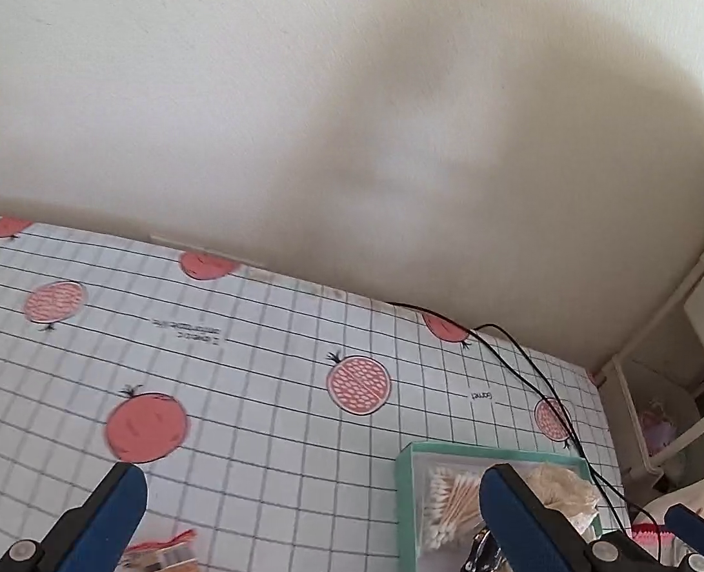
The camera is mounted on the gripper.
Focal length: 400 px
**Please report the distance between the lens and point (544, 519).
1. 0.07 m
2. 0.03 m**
1

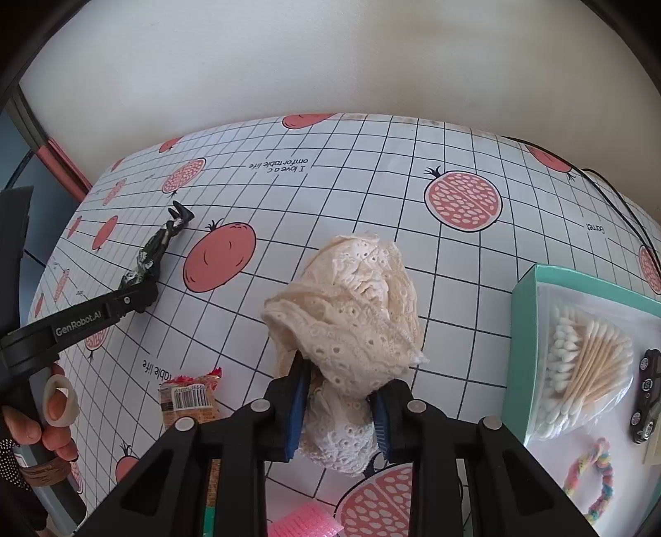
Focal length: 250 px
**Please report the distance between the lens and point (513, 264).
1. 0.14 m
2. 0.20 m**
1

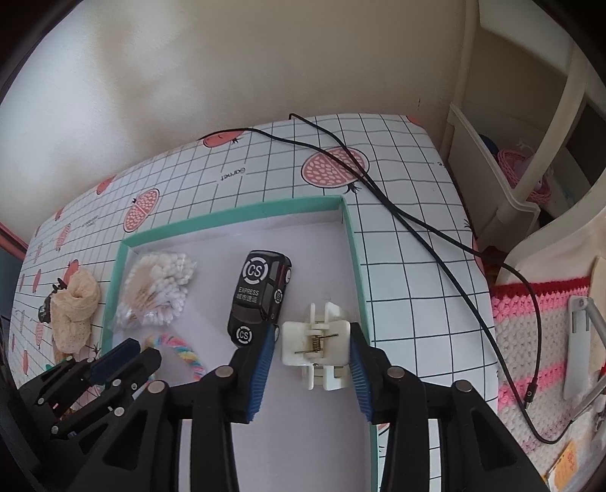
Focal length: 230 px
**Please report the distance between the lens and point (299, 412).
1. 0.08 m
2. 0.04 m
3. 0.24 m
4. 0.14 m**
4

